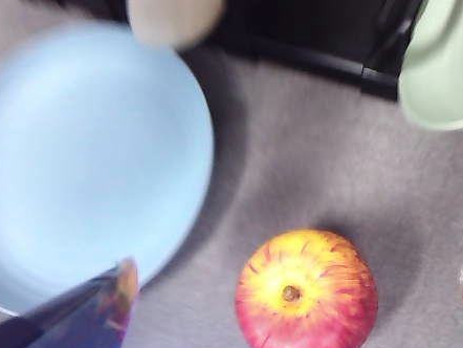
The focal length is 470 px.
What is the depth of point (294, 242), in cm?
22.9
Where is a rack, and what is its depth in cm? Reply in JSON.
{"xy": [320, 11], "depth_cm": 32.0}
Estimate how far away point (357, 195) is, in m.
0.290
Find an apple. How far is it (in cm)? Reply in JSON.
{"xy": [307, 298], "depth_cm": 22.1}
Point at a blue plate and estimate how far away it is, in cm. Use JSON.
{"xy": [75, 158], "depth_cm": 33.4}
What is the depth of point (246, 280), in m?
0.231
